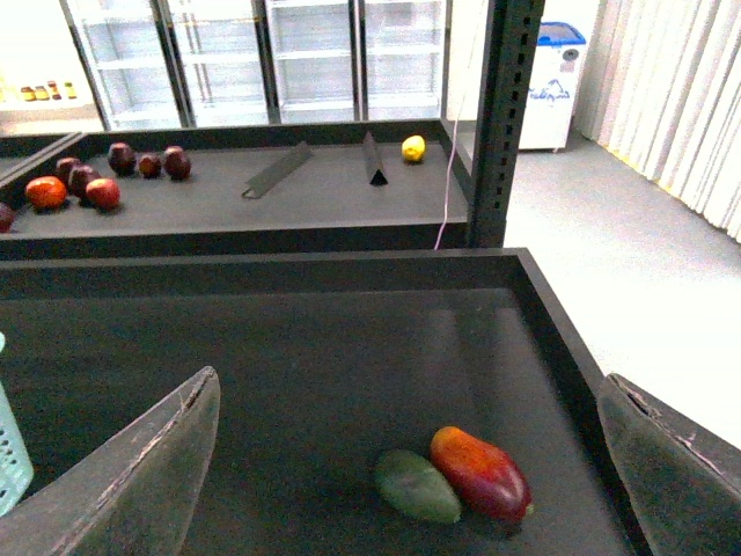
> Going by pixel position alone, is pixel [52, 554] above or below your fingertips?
Pixel [52, 554] appears below the fingertips in the picture.
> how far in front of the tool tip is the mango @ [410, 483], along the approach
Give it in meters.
It's 0.231m.
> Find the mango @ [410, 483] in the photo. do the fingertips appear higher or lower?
The fingertips are higher in the photo.
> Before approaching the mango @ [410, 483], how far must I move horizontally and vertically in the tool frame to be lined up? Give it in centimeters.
Move the gripper 3.2cm to the right and 34.6cm down.
